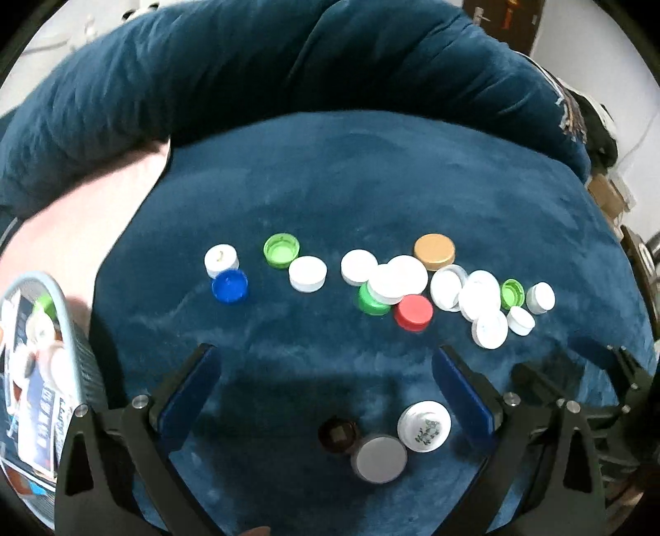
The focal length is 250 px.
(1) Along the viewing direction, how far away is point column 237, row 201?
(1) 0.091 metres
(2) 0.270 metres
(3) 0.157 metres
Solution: (2) 0.270 metres
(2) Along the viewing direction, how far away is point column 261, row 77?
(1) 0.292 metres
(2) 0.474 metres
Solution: (1) 0.292 metres
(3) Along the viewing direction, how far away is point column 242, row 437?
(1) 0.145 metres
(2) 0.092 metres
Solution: (1) 0.145 metres
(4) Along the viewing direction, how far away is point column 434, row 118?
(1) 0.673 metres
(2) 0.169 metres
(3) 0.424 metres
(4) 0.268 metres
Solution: (3) 0.424 metres
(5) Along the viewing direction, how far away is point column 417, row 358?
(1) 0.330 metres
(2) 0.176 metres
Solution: (2) 0.176 metres
